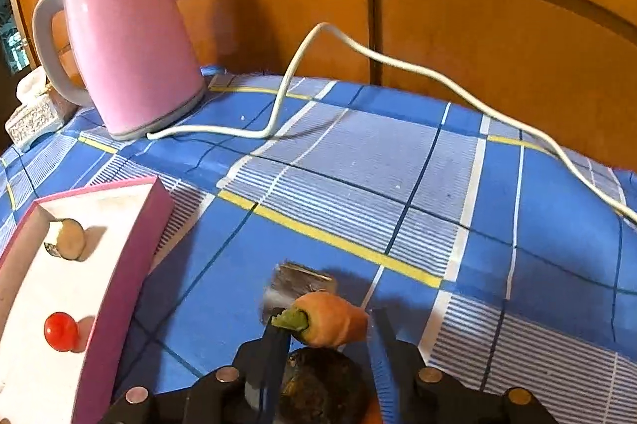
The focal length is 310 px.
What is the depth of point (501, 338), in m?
0.14
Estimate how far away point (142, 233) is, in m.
0.17
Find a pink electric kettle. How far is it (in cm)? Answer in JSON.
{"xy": [137, 65], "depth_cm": 23.9}
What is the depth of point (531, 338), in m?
0.14
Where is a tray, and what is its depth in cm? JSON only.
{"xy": [87, 291], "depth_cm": 16.5}
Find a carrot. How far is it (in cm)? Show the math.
Position in the image: (322, 317)
Edges: (308, 345), (337, 296)
Apparent span = √((337 − 308)² + (345 − 296)²) = 57 px
True span ≈ 2.2 cm
Depth = focal length × true span / apparent span = 310 × 2.2 / 57 = 12.0 cm
